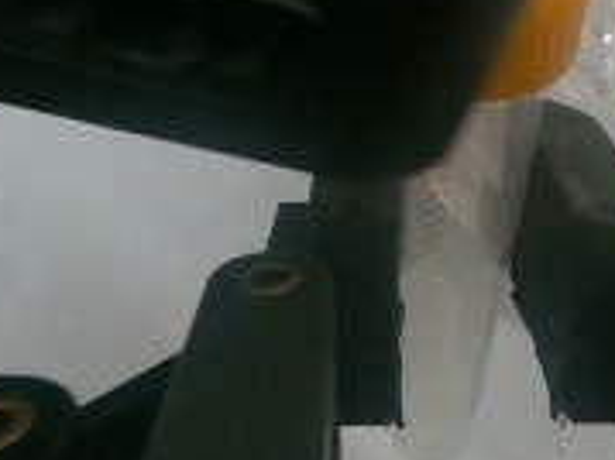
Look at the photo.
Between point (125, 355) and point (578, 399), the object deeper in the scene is point (125, 355).
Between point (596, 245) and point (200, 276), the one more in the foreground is point (596, 245).
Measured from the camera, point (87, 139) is 26.7 centimetres away.
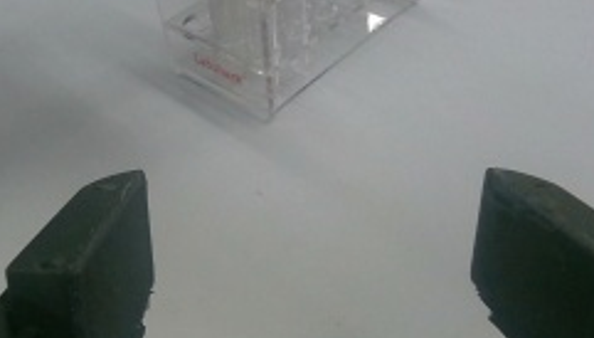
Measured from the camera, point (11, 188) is 26.5 centimetres away.
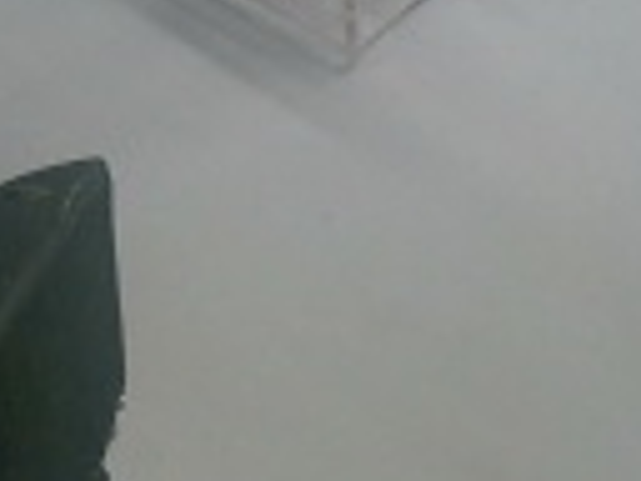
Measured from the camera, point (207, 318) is 24.3 centimetres away.
